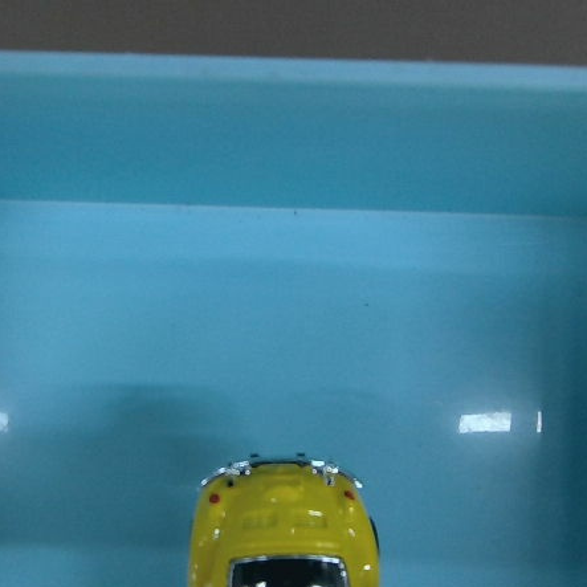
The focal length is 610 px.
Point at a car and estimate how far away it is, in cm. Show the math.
Location: (285, 535)
Opposite edges: (191, 545), (378, 545)
Span in pixels = 378 − 191 = 187 px
Actual span ≈ 4.4 cm
Distance = focal length × actual span ÷ span in pixels = 610 × 4.4 ÷ 187 = 14.4 cm
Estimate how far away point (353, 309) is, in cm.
21.7
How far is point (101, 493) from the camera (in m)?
0.217
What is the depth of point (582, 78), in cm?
12.2
